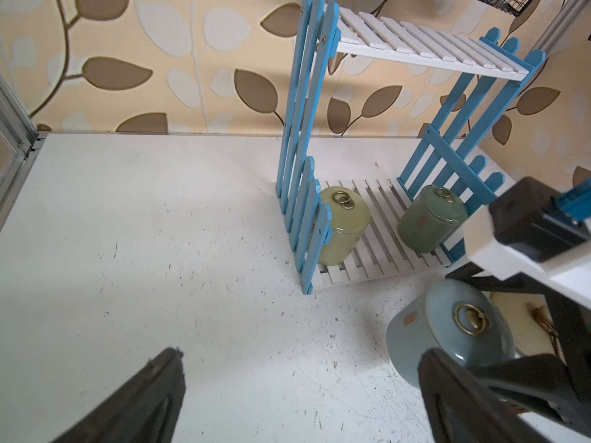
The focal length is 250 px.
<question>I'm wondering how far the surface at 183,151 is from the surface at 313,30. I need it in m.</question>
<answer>0.346 metres</answer>
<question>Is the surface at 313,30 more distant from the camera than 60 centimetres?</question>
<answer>No</answer>
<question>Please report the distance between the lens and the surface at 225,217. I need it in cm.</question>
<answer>42.1 centimetres</answer>
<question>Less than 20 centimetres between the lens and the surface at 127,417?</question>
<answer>Yes</answer>
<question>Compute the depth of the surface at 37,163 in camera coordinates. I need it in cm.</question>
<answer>41.6 centimetres</answer>
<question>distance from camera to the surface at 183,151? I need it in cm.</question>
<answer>49.9 centimetres</answer>
